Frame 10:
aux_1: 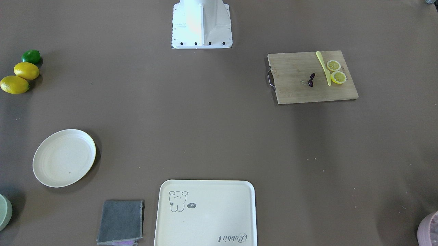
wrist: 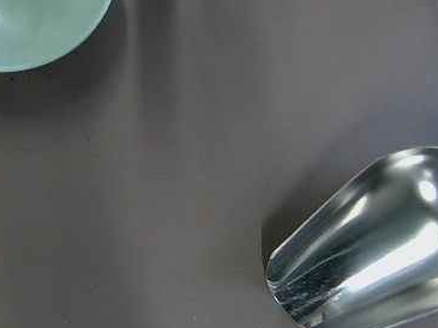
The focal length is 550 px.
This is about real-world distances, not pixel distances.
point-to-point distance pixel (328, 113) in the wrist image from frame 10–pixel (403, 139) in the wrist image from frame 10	0.053 metres.
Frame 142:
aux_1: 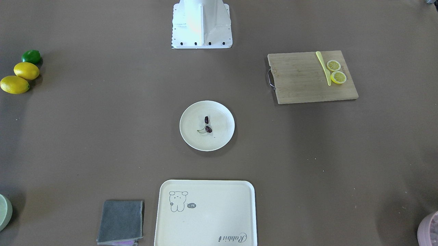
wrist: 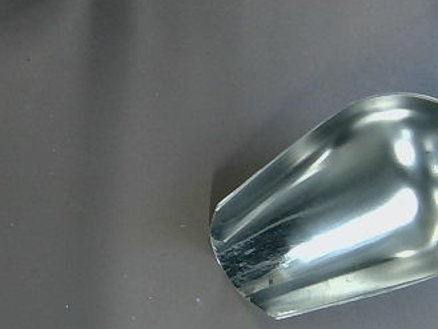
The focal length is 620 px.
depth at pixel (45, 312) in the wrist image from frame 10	0.364 metres.
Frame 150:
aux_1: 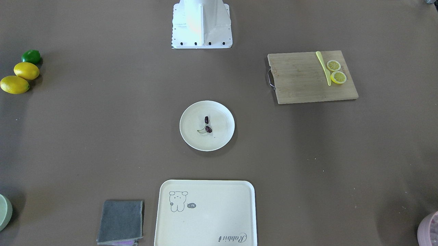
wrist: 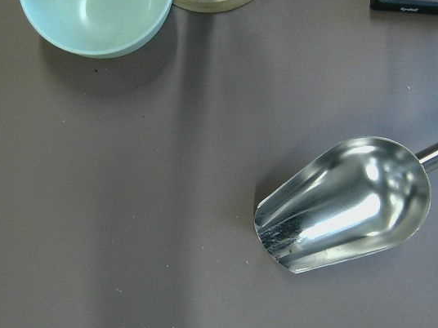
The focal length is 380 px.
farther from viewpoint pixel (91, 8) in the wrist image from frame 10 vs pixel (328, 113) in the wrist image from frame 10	Pixel (328, 113) in the wrist image from frame 10.
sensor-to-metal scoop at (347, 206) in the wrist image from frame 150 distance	0.337 metres.
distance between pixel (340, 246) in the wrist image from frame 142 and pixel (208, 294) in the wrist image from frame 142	0.078 metres.
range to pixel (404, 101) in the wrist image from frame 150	0.366 metres.
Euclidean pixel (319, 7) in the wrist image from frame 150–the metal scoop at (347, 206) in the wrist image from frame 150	0.193 metres.
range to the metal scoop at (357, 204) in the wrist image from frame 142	0.341 metres.
